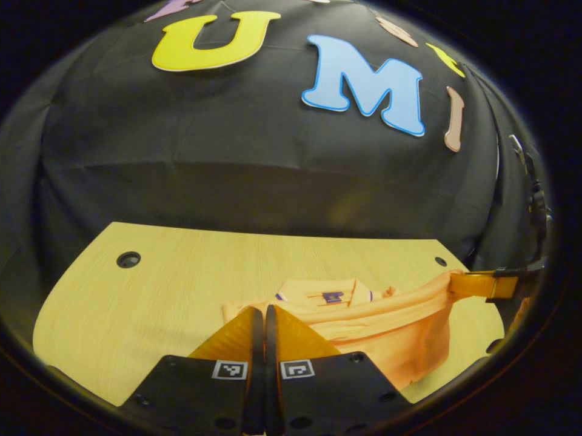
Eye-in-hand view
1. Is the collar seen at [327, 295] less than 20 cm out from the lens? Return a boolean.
false
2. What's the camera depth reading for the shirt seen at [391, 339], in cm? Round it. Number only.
23
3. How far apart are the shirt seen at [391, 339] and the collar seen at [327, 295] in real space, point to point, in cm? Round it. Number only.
16
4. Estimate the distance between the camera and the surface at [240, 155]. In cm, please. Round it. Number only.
41
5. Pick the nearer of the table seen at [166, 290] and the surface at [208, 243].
table seen at [166, 290]
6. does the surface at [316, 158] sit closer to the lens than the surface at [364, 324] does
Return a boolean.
false
